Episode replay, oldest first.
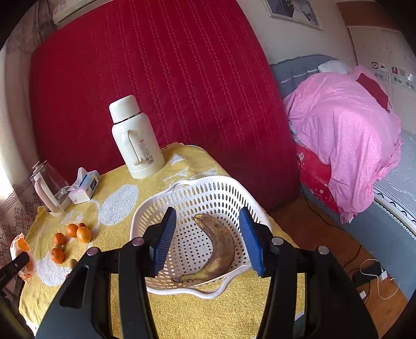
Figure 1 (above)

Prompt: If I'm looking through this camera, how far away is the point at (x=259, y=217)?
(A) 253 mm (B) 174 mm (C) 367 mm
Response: B

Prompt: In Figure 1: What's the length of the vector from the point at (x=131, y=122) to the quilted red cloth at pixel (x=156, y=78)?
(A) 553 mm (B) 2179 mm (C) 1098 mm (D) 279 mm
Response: A

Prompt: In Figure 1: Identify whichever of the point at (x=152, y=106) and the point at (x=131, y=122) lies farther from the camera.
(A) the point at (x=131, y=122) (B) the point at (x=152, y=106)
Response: B

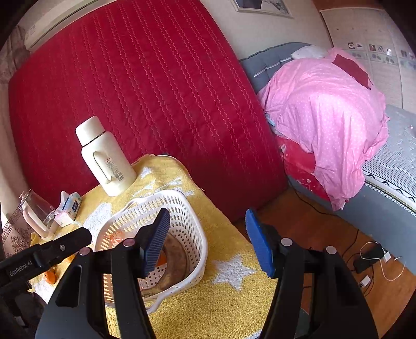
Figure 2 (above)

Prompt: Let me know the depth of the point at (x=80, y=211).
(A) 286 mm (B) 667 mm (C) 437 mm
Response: C

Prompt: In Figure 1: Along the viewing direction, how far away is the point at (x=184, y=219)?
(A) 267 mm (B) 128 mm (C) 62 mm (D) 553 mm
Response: A

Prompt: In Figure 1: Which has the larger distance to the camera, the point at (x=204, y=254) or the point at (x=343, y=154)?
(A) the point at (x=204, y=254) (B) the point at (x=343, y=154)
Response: B

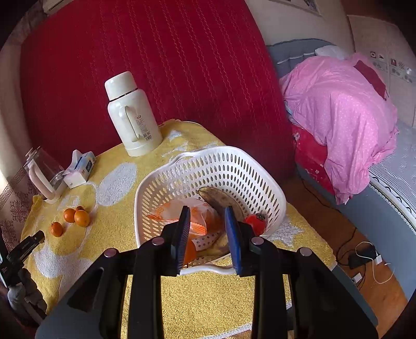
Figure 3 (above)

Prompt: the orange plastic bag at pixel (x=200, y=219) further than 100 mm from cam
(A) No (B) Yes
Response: B

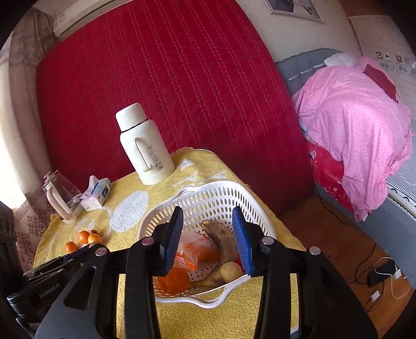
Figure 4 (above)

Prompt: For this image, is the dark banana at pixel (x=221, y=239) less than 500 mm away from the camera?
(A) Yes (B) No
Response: A

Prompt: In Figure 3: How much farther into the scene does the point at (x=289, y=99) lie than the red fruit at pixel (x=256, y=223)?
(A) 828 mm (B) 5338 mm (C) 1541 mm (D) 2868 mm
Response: A

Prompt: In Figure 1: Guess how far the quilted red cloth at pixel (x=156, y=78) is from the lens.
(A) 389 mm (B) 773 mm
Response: B

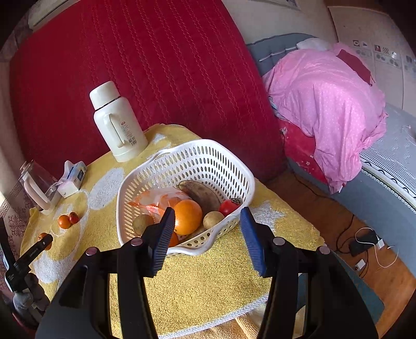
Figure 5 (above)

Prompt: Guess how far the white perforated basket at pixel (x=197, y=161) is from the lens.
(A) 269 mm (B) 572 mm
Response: A

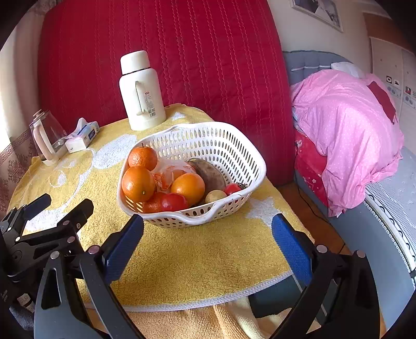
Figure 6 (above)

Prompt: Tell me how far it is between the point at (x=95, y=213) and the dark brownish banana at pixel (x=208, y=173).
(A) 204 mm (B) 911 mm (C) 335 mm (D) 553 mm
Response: A

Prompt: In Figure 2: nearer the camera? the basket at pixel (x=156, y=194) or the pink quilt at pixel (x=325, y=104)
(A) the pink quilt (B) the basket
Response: B

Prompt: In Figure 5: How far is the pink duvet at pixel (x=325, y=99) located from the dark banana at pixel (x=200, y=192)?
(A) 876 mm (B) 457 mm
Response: A

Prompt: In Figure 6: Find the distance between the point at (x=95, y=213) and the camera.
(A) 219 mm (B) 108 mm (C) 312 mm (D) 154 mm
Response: A

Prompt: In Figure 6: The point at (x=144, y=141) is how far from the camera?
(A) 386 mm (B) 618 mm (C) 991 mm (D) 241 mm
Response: D

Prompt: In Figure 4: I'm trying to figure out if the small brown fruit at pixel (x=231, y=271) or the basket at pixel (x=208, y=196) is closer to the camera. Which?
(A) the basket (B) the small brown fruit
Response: B

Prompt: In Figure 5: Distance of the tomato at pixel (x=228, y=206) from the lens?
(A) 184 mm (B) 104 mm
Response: A

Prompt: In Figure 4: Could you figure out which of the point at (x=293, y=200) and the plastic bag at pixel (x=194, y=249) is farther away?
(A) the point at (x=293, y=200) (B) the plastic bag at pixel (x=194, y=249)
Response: A

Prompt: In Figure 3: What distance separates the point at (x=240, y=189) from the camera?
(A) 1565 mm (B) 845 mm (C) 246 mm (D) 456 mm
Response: C

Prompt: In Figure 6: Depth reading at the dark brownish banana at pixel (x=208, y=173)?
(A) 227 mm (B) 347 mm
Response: A

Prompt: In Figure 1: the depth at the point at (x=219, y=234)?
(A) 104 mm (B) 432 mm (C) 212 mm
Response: C

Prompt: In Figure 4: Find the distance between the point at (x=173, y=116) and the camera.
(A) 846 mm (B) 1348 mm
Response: A

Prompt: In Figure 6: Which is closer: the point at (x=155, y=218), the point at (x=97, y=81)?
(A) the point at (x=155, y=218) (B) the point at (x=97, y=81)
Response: A

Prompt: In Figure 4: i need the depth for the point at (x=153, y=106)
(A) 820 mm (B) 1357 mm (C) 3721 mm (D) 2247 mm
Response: A

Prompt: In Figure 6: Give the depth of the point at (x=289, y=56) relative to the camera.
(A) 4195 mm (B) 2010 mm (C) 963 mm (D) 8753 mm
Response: C

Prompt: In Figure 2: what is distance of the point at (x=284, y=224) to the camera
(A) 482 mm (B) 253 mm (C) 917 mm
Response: C

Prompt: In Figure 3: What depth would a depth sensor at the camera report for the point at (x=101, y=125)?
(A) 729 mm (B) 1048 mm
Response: A

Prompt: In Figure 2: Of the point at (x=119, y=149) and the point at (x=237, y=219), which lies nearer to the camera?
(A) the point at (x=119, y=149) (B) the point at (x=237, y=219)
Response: A

